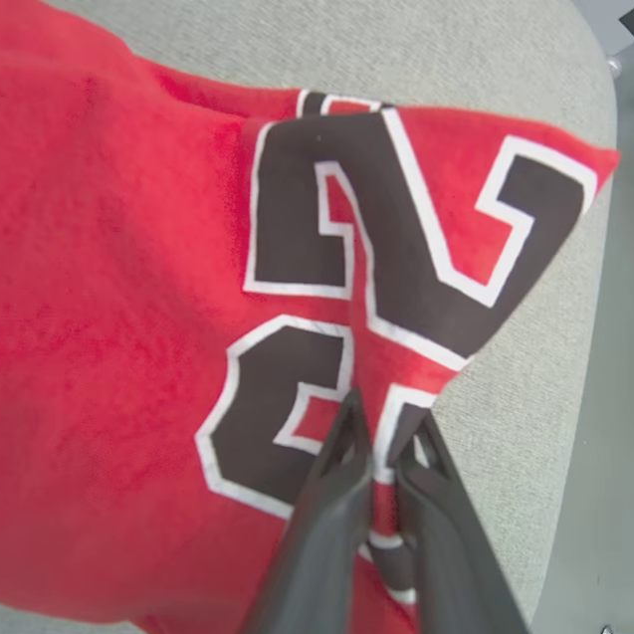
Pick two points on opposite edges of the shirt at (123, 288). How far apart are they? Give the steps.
Actual span: about 15.0 cm
Opposite edges: (45, 613), (176, 71)
Apparent span = sqrt((176 - 45)^2 + (613 - 71)^2) = 558 px
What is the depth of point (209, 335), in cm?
11.6
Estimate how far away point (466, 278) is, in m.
0.085
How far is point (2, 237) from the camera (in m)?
0.121
